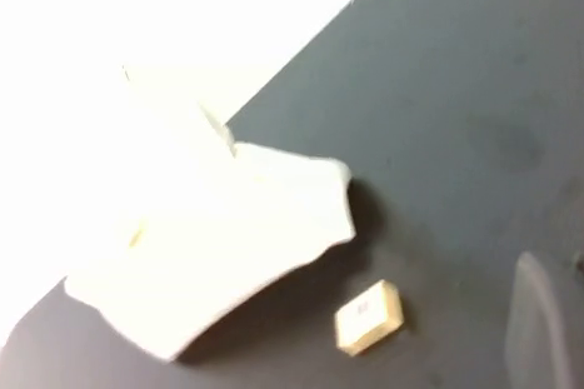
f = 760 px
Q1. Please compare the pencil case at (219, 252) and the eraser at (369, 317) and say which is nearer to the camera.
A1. The pencil case at (219, 252) and the eraser at (369, 317) differ in depth, and the closer of them is the eraser.

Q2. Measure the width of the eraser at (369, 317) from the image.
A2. To grasp the eraser at (369, 317), the gripper must open about 27 millimeters.

